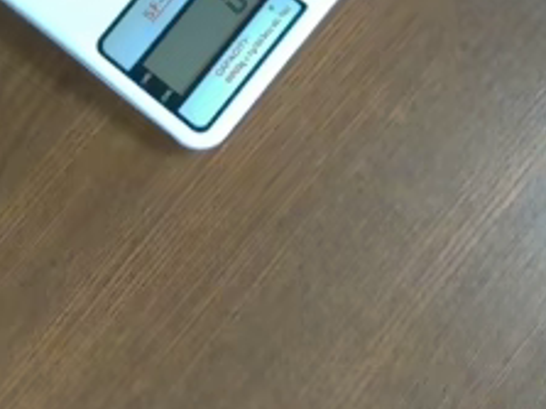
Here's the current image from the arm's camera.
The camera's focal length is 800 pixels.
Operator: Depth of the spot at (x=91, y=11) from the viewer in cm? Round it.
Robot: 31 centimeters
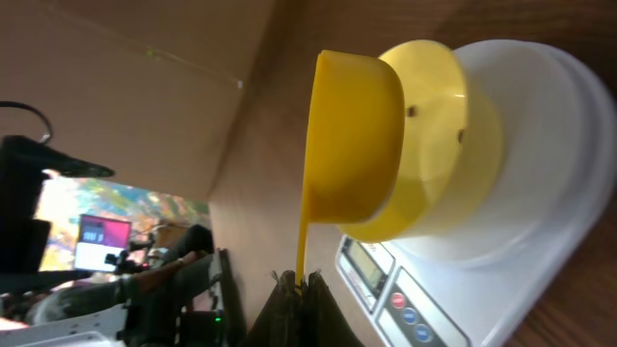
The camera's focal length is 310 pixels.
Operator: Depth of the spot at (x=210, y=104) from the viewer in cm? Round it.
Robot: 92 centimeters
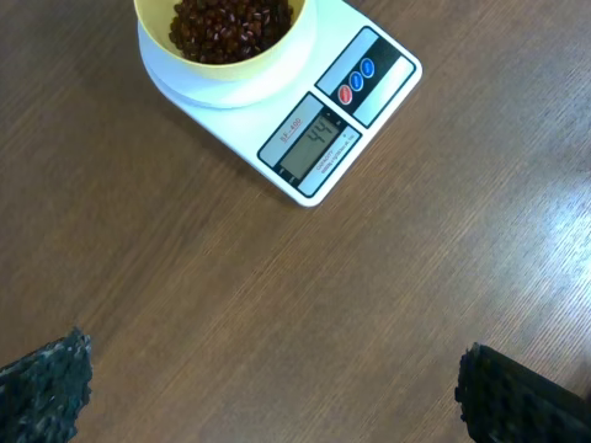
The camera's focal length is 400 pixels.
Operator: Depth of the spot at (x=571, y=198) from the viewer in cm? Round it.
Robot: 33 centimeters
